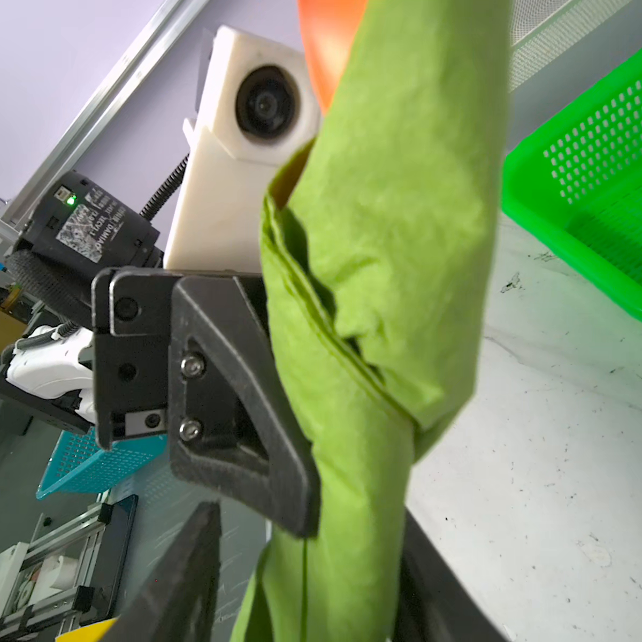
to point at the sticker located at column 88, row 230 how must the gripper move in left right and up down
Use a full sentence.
The in-plane displacement between the gripper axis and the sticker located at column 88, row 230 amounts to 0.100 m to the left and 0.040 m up.
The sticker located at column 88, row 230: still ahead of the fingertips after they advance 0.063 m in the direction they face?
yes
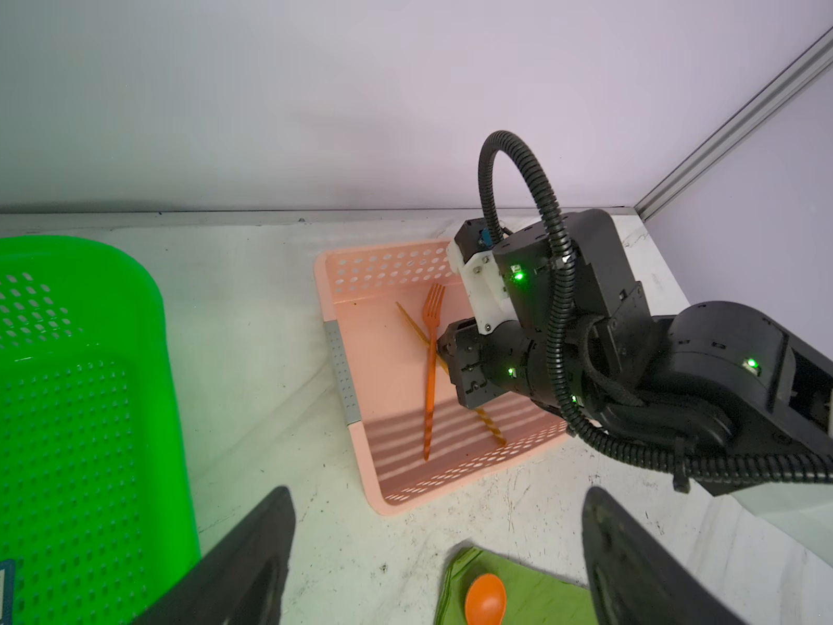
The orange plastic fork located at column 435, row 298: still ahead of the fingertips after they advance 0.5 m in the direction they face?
no
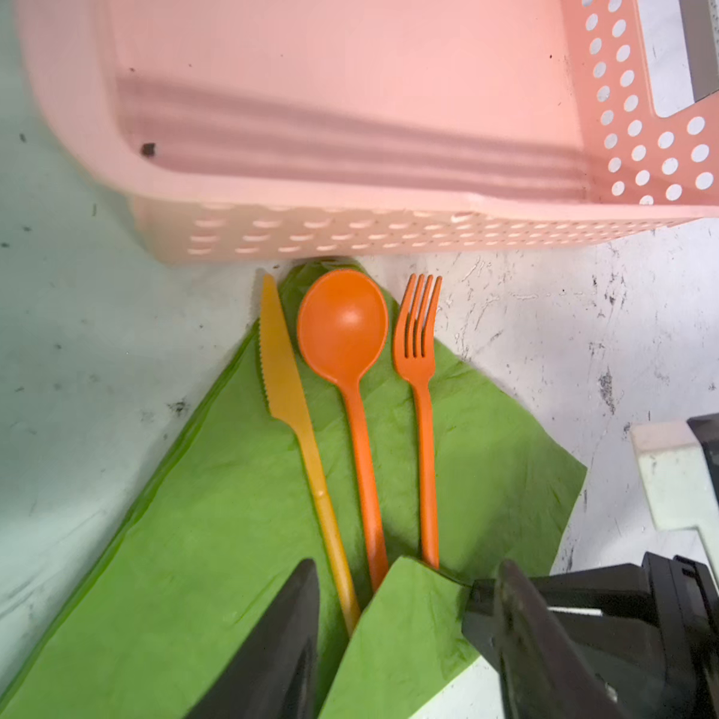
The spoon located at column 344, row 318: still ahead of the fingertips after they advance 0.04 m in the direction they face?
yes
